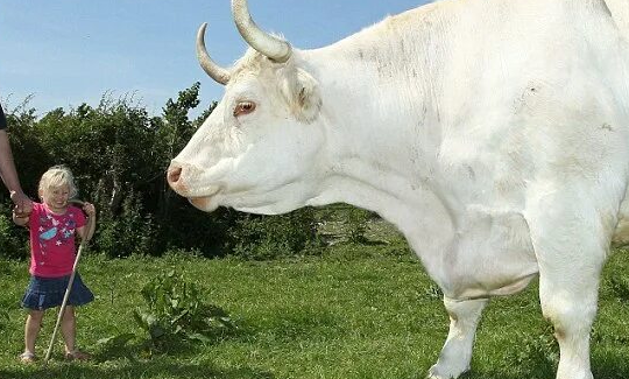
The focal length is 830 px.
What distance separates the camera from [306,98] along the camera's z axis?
4.94m

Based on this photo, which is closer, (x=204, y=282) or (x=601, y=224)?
(x=601, y=224)

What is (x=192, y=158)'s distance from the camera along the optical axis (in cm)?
508

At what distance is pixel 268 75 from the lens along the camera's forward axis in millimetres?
5037

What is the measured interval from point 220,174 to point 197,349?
89.7 inches

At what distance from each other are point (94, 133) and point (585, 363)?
14.2 metres

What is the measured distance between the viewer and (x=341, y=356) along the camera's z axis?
20.5ft

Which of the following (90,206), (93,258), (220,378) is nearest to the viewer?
(220,378)

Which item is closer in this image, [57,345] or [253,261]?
[57,345]

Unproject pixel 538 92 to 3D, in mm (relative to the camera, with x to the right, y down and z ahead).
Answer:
(1192, -514, 4318)

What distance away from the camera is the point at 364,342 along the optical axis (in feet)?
22.6

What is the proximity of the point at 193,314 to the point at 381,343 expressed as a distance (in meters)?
1.63

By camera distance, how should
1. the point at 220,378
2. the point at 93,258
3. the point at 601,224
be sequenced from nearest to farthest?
the point at 601,224 → the point at 220,378 → the point at 93,258

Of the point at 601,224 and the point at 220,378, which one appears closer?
the point at 601,224

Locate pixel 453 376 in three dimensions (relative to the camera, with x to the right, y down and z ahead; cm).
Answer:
(90, 121, 529)

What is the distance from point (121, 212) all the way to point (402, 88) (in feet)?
40.4

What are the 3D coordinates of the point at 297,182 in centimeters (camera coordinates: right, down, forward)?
(-10, -4, 516)

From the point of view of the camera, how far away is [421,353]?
617 cm

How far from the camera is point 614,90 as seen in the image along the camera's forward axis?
4.39m

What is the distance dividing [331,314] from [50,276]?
276 cm

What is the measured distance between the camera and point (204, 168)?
5048mm

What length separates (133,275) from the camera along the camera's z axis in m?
12.4

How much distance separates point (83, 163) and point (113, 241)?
211cm
